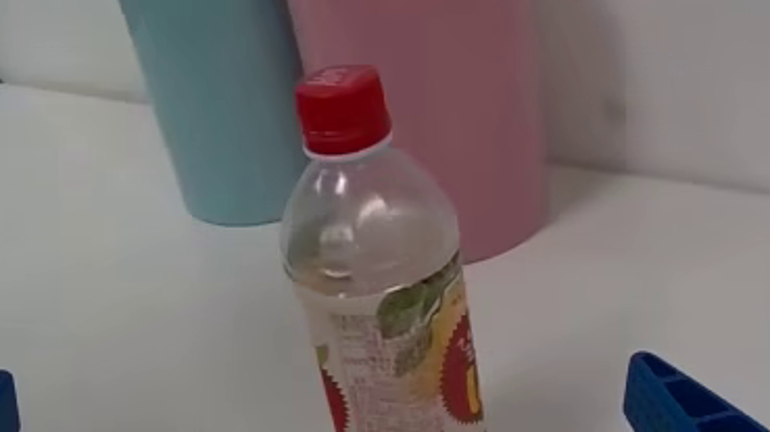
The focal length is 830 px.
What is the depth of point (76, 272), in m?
0.63
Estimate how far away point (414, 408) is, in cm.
30.8
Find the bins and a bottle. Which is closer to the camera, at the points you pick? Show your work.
Bins: at (389, 44), depth: about 47.6 cm
Bottle: at (385, 328), depth: about 29.3 cm
Compare the depths: 29.3 < 47.6
Closer to the camera: bottle
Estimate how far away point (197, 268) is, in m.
0.60
